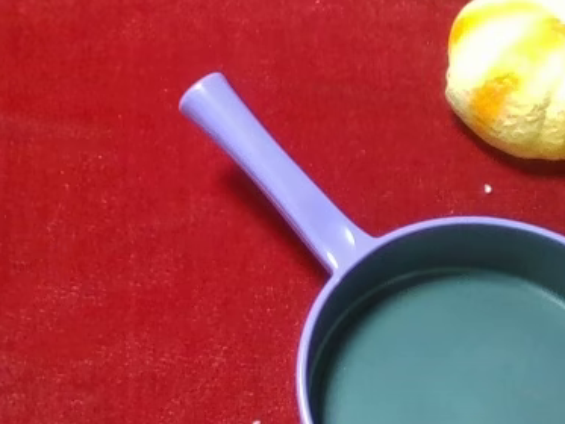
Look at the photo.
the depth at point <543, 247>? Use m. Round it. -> 0.38 m
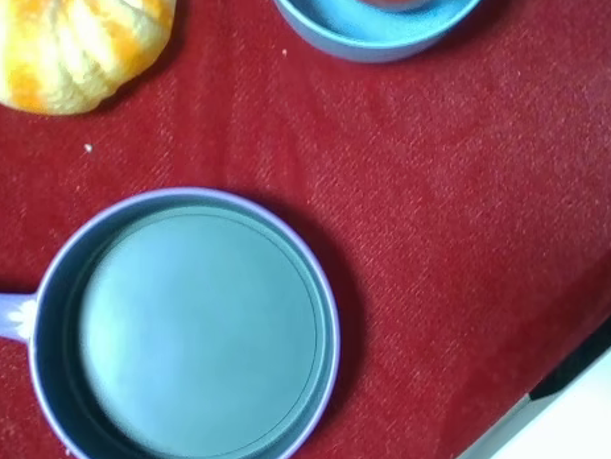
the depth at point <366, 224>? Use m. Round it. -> 0.41 m
